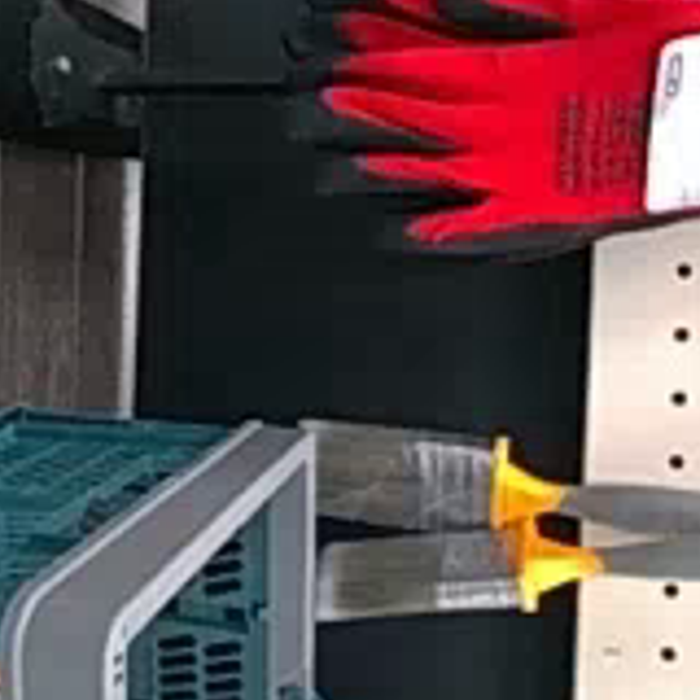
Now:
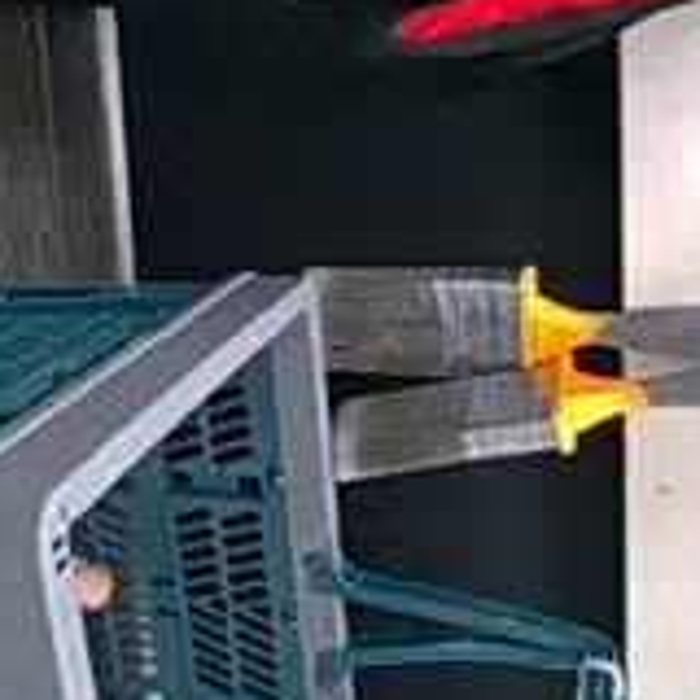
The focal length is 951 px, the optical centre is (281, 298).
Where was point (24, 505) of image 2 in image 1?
[92, 625]
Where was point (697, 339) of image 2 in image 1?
[647, 516]
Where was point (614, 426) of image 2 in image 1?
[570, 589]
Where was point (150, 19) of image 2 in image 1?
[176, 175]
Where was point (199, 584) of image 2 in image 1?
out of view
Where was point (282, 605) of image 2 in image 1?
out of view
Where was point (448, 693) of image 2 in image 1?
out of view
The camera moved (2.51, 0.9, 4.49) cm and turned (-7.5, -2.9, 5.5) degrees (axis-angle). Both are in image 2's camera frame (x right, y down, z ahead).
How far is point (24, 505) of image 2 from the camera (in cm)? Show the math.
Match in image 1: (92, 625)
Lens distortion: small
Without the rotation = (92, 625) rotated by (7.5, 2.9, -5.5) degrees = (172, 503)
Shift in x = 172 − 24 = 148 px
Pixels from centre = 172 − 281 = -109 px
Depth = (focal length × move right − pixels from centre × move ahead) ÷ shift = (951 × 2.51 − (-109) × 4.49) ÷ 148 = (2387.01 − (-489.41)) ÷ 148 = 2876.42 ÷ 148 = 19.4 cm
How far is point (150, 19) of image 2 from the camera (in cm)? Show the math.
Match in image 1: (176, 175)
Lens distortion: small
Without the rotation = (176, 175) rotated by (7.5, 2.9, -5.5) degrees = (205, 55)
Shift in x = 205 − 150 = 55 px
Pixels from centre = 205 − 281 = -76 px
Depth = (focal length × move right − pixels from centre × move ahead) ÷ shift = (951 × 2.51 − (-76) × 4.49) ÷ 55 = (2387.01 − (-341.24)) ÷ 55 = 2728.25 ÷ 55 = 49.6 cm
